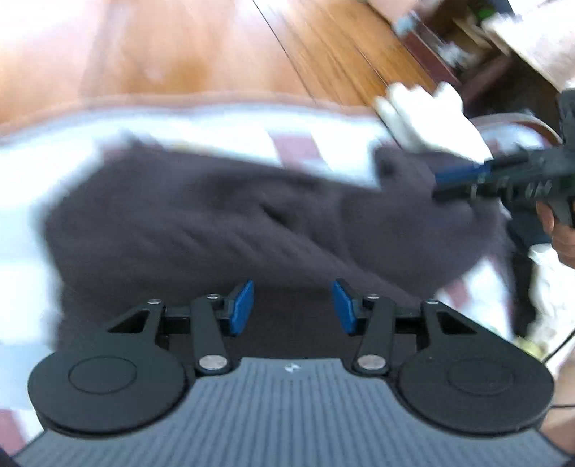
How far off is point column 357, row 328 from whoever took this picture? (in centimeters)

~9.6 cm

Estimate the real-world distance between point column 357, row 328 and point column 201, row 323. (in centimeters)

~5.7 cm

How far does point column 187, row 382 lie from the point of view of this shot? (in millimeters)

~54 mm

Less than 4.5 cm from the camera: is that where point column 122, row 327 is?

no

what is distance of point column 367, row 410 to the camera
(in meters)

~0.045 m

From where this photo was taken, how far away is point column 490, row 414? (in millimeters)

~35 mm

